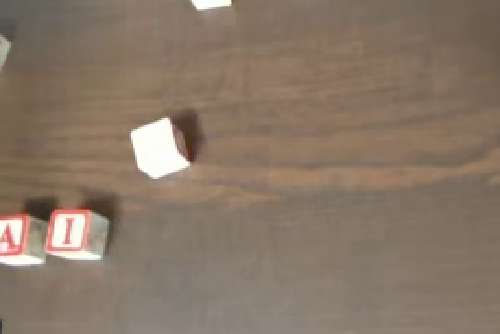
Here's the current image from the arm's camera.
**I'd like to know the width of the block at (78, 237). Give it in centimetres. Just the number.**
4.0

**distance camera the block at (78, 237)
Give it in centimetres. Just the number.**
41.7

